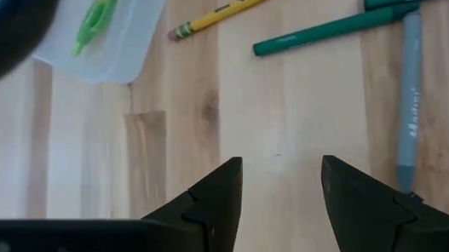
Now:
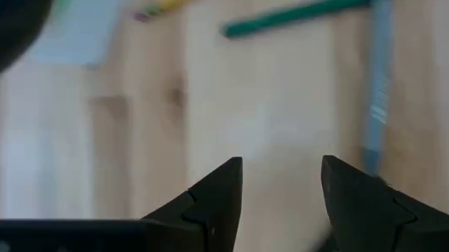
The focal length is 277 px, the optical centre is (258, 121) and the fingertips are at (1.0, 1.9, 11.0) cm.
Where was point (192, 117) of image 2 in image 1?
[222, 129]
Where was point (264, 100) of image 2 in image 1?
[294, 113]
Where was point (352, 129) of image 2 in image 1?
[383, 141]
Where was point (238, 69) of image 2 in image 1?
[269, 84]
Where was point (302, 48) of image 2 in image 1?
[331, 63]
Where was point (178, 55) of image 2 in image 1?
[210, 72]
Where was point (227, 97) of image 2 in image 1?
[258, 111]
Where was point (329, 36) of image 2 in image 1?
[359, 51]
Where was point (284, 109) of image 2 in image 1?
[313, 121]
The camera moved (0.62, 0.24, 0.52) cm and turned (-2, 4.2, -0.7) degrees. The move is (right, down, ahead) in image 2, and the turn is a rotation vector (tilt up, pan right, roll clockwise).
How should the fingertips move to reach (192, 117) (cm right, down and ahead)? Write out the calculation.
Same point in image 1: (222, 129)
Lens distortion: small
Without the rotation = (222, 129) rotated by (2, -4.2, 0.7) degrees = (201, 119)
Shift in x = 201 - 192 = 9 px, too small to triangulate
Depth ≈ 17.0 cm
Right of the camera = (x - centre x) · depth / focal length = (192 - 258) · 17.0 / 277 = -4.1 cm
Down from the camera = (y - centre y) · depth / focal length = (117 - 121) · 17.0 / 277 = -0.2 cm
Offset = (right, down, depth) - fingertips = (-4.1, -0.2, 17.0) - (1.0, 1.9, 11.0) = (-5.1, -2.1, 6.0) cm
Would the fingertips close on that exact spot? no
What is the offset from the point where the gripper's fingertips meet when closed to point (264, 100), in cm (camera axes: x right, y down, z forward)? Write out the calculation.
Same point in image 1: (294, 113)
Lens distortion: small
Without the rotation = (294, 113) rotated by (2, -4.2, 0.7) degrees = (274, 104)
Shift in x = 274 - 264 = 10 px
Pixels from centre = 274 - 258 = 16 px
Depth = (focal length · move right - pixels from centre · move ahead) / shift = (277 · 0.62 - 16 · 0.52) / 10 = (171.74 - 8.32) / 10 = 163.42 / 10 = 16.3 cm
Right of the camera = (x - centre x) · depth / focal length = (264 - 258) · 16.3 / 277 = 0.4 cm
Down from the camera = (y - centre y) · depth / focal length = (100 - 121) · 16.3 / 277 = -1.2 cm
Offset = (right, down, depth) - fingertips = (0.4, -1.2, 16.3) - (1.0, 1.9, 11.0) = (-0.6, -3.1, 5.3) cm
Would the fingertips close on that exact spot? no
